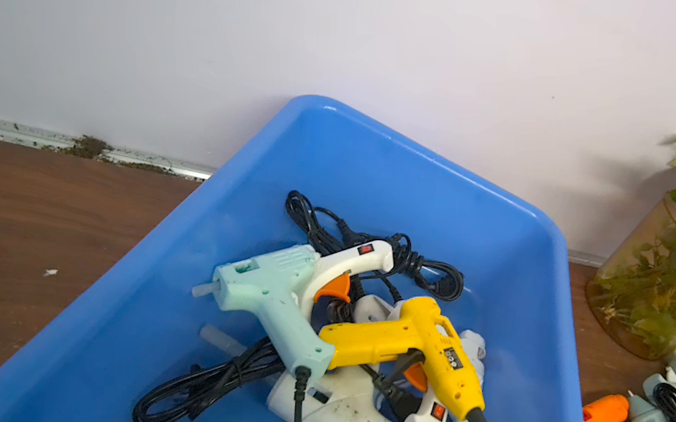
The actual distance between point x=399, y=405 and point x=149, y=194 is close to 31.5 centimetres.
The extra depth of point x=399, y=405 over the storage box at x=77, y=356 is 10.2 centimetres.
Comparing the white glue gun at x=337, y=420 and point x=326, y=307, the smaller distance from the camera belongs to the white glue gun at x=337, y=420.
Between point x=196, y=286 and point x=90, y=37, the one lying at greater depth is point x=90, y=37.
